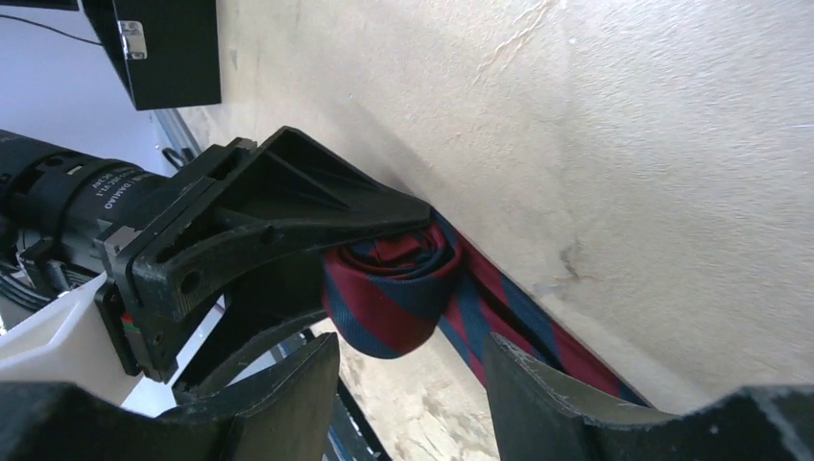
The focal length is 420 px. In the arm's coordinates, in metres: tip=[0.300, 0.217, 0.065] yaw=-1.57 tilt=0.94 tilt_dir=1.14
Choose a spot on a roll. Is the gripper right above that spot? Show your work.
Roll: pixel (398, 288)
Where the gripper would land: (507, 289)
Gap right in the picture ≈ -0.025 m
Gap up in the picture ≈ 0.003 m
Picture right, in the arm's axes = (cos(yaw), sin(yaw)) = (cos(-1.57), sin(-1.57)) = (0.001, -1.000)
Picture up, in the arm's axes = (-sin(yaw), cos(yaw)) = (1.000, 0.001)
Move = gap right × picture right + gap up × picture up = -0.025 × (0.001, -1.000) + 0.003 × (1.000, 0.001) = (0.003, 0.025) m
Target = tip + move = (0.300, 0.217) + (0.003, 0.025) = (0.303, 0.242) m
Length of the move = √(0.003² + 0.025²) = 0.025 m
Lined up (within 0.02 m)? 0.025 ≥ 0.02, so no
